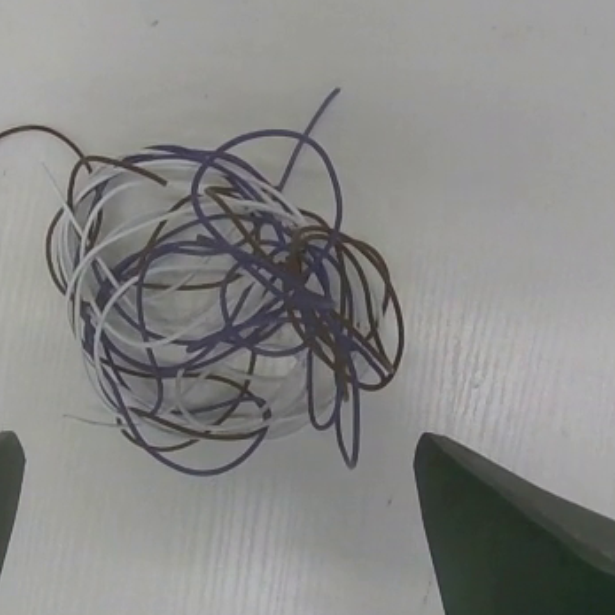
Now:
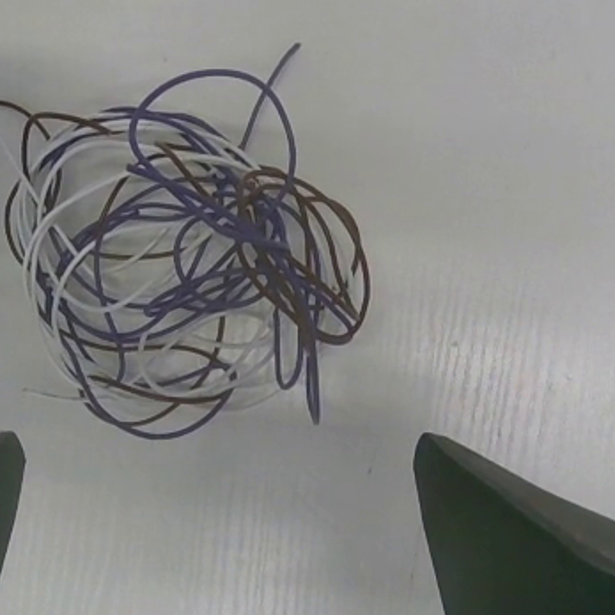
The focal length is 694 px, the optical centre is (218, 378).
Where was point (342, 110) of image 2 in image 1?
[379, 157]
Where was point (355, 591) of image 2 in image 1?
[370, 613]
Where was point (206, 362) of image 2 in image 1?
[237, 393]
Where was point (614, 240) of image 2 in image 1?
out of view
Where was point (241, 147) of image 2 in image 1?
[280, 188]
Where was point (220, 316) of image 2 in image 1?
[253, 349]
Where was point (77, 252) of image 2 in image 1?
[118, 284]
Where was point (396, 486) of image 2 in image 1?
[413, 518]
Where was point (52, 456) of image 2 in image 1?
[85, 475]
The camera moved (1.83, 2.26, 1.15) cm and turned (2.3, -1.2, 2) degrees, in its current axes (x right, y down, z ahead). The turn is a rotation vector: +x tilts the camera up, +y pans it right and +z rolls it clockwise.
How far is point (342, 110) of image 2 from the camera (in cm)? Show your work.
In image 1: (379, 157)
Lens distortion: small
With the camera's turn undone = (379, 157) rotated by (-2.3, 1.2, -2) degrees = (385, 181)
Parallax in y = 181 - 110 = 71 px
Pixels from centre = 181 - 378 = -197 px
Depth = (focal length · move down - pixels from centre · move ahead) / parallax = (694 · 2.26 - (-197) · 1.15) / 71 = (1568.44 - (-226.55)) / 71 = 1794.99 / 71 = 25.3 cm
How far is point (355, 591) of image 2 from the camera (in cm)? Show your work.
In image 1: (370, 613)
Lens distortion: small
With the camera's turn undone = (370, 613) rotated by (-2.3, 1.2, -2) degrees = (396, 640)
Parallax in y = 640 - 591 = 49 px
Pixels from centre = 640 - 378 = 262 px
Depth = (focal length · move down - pixels from centre · move ahead) / parallax = (694 · 2.26 - 262 · 1.15) / 49 = (1568.44 - 301.3) / 49 = 1267.14 / 49 = 25.9 cm
